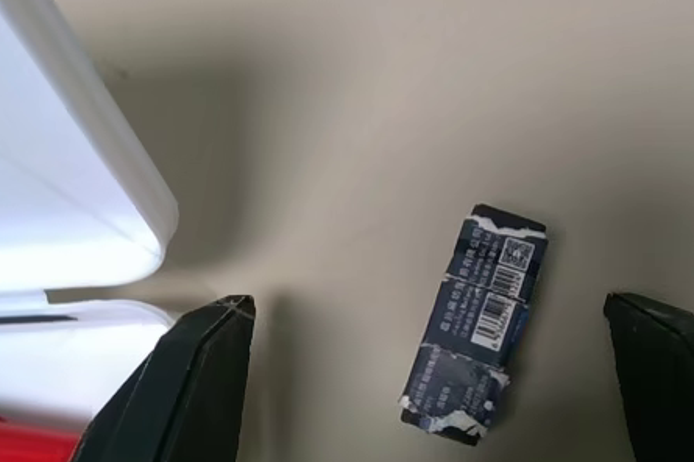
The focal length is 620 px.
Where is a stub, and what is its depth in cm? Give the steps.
Position in the image: (459, 380)
Edges: (438, 435), (516, 216)
Apparent size = √((516 - 438)² + (435 - 216)²) = 232 px
Physical size ≈ 4.6 cm
Depth = focal length · physical size / apparent size = 620 · 4.6 / 232 = 12.3 cm
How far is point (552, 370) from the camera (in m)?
0.121
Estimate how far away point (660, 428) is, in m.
0.099
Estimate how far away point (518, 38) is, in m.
0.136
